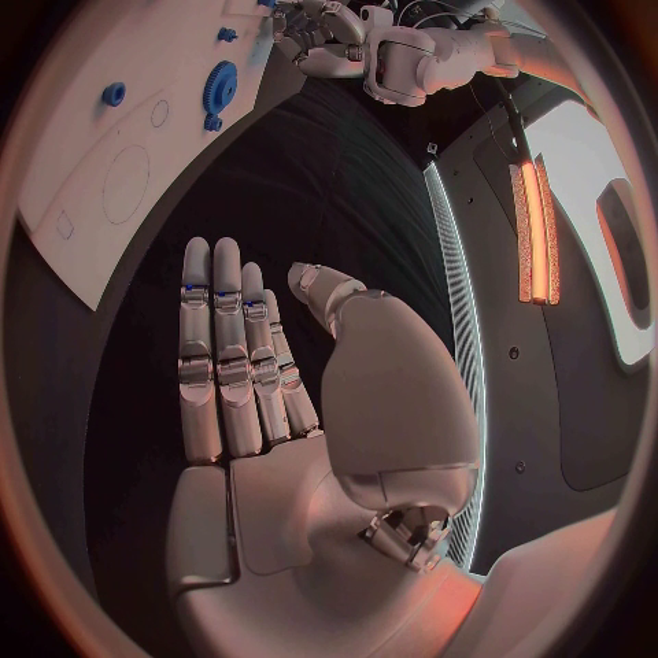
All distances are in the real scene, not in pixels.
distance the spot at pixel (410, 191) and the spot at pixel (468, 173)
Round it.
roughly 90 centimeters
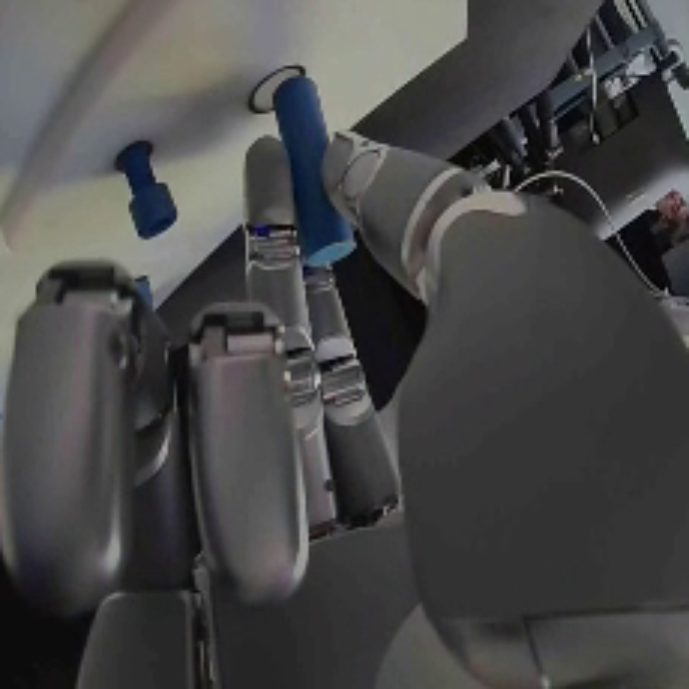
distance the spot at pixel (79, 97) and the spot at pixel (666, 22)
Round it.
roughly 325 centimeters
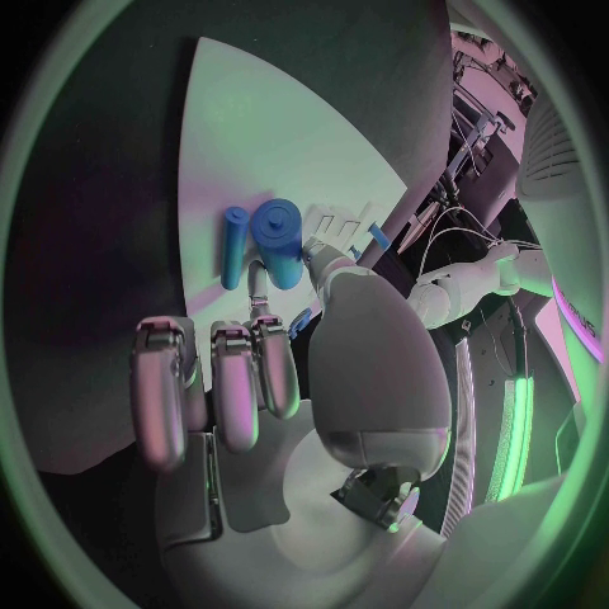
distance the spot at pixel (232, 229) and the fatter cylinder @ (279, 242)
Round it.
roughly 3 centimeters
